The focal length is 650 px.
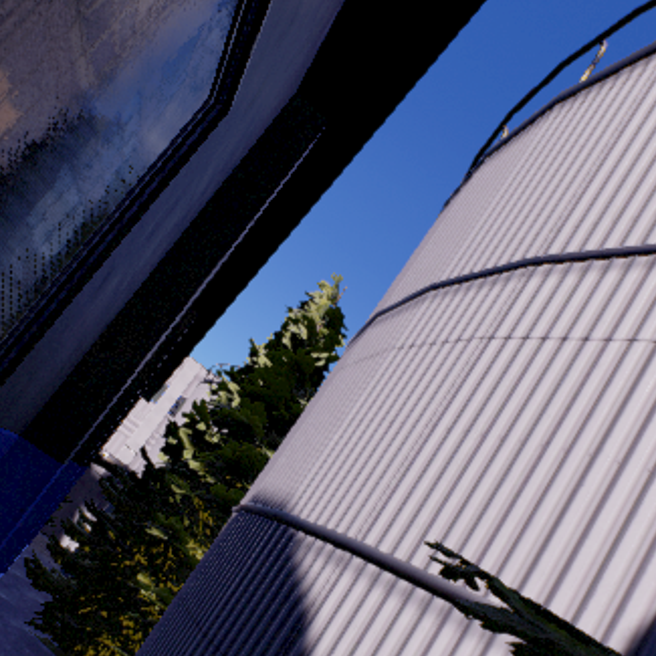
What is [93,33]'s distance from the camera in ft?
7.84

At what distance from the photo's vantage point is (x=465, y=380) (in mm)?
5654

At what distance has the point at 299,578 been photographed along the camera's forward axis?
17.3 feet

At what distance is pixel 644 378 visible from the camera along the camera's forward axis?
4503mm

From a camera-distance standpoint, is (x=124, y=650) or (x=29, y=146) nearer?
(x=29, y=146)

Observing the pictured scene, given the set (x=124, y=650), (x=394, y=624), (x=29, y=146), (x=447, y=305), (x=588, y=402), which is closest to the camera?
(x=29, y=146)

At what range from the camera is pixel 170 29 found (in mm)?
3097

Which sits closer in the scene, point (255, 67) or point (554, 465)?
point (554, 465)

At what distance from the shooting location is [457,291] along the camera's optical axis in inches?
276

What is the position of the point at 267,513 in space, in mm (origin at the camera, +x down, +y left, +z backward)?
(2010, 653, -6651)

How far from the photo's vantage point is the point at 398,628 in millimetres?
4215

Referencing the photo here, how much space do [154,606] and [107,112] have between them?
17621mm

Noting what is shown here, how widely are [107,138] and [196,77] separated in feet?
3.33

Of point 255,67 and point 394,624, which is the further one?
point 255,67

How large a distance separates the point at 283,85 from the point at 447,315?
2759 millimetres

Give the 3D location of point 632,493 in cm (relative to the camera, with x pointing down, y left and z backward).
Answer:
(104, -186, -398)

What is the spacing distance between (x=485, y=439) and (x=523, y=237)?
8.36ft

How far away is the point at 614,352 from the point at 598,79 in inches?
178

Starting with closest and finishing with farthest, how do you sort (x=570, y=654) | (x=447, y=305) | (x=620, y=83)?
(x=570, y=654) → (x=447, y=305) → (x=620, y=83)

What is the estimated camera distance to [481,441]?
5.01 metres

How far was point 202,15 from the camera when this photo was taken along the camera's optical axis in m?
3.40

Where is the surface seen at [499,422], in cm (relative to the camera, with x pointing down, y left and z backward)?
(77, -132, -503)

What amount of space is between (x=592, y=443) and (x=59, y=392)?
16.2 feet
